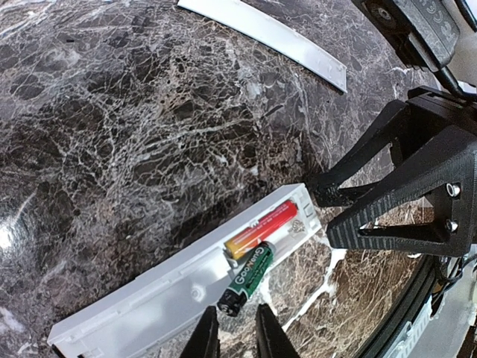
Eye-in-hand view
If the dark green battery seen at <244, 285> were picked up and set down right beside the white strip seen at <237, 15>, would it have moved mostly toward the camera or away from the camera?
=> away from the camera
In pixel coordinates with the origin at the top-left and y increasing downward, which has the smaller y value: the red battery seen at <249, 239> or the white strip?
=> the white strip
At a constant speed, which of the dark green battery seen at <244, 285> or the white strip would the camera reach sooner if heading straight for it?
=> the dark green battery
